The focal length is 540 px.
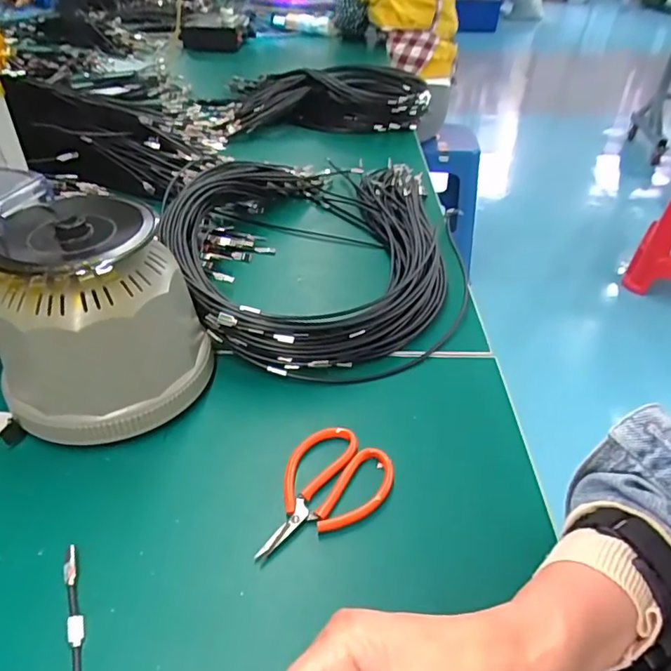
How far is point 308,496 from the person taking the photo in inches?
14.85

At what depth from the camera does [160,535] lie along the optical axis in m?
0.357

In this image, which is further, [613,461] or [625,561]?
[613,461]

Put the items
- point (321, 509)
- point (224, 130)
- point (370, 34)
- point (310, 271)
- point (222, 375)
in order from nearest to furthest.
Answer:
point (321, 509), point (222, 375), point (310, 271), point (224, 130), point (370, 34)

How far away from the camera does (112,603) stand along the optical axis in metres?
0.323

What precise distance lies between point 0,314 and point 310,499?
9.65 inches

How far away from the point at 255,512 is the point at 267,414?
8.9cm

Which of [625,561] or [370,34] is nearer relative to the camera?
[625,561]

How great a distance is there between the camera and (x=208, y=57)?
1466 mm

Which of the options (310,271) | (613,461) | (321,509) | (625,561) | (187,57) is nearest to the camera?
(625,561)

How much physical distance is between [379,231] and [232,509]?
39.6cm

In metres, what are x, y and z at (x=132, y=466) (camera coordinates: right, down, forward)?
(-0.150, 0.097, 0.399)

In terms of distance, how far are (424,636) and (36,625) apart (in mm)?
233

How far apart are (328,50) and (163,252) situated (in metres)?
1.653

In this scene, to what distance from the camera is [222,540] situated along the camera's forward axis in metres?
0.361

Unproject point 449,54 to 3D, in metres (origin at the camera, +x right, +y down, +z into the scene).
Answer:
(0.330, -0.813, 1.561)

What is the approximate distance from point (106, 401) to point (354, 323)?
0.679ft

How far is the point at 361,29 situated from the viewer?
1.711 metres

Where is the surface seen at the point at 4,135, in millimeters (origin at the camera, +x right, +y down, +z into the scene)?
(-286, -172, 466)

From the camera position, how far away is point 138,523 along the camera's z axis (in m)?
0.362

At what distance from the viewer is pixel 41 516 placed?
0.366 m

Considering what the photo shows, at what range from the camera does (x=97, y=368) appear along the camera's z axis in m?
0.382
